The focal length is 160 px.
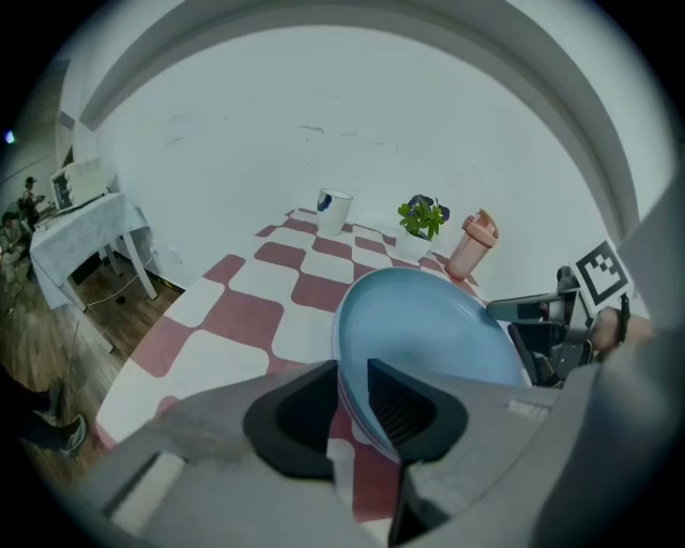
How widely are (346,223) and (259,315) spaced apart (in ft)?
1.204

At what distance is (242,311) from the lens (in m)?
0.165

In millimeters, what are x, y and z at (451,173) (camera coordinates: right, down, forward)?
(292, -286, 355)

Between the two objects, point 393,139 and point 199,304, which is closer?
point 199,304

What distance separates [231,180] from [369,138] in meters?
0.458

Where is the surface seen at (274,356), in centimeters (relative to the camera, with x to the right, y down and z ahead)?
(-7.0, 7.9, 14.1)

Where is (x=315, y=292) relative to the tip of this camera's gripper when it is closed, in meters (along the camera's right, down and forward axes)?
(-0.050, -0.031, 0.110)

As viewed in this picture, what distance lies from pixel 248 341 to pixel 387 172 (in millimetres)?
475

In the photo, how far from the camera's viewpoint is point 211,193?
0.458 m

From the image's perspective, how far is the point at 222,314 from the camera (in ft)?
0.505

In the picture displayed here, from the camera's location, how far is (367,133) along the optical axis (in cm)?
33.3

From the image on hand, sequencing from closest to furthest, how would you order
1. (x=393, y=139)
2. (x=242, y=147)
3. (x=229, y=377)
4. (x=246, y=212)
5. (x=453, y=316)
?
(x=229, y=377)
(x=453, y=316)
(x=393, y=139)
(x=242, y=147)
(x=246, y=212)

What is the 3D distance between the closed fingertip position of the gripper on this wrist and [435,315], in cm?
12.3

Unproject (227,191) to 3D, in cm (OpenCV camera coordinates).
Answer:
(-41.6, -30.2, 45.3)

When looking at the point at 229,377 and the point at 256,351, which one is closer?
the point at 229,377

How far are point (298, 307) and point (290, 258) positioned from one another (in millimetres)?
103

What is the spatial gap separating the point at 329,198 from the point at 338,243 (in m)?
0.098

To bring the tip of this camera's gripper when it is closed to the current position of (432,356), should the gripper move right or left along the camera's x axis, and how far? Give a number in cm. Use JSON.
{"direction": "right", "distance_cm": 8.7}

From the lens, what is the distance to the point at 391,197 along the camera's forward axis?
0.422 m

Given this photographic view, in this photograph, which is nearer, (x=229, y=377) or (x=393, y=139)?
(x=229, y=377)

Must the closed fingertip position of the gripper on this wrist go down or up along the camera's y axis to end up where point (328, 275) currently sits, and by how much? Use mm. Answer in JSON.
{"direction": "up", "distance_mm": 55}

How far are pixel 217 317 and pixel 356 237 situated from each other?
1.116 ft

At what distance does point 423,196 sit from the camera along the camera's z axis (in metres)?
0.328

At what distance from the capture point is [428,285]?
0.191m

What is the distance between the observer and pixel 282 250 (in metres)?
0.272

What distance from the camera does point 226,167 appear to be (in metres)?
0.406

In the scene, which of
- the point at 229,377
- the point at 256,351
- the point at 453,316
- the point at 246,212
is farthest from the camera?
the point at 246,212
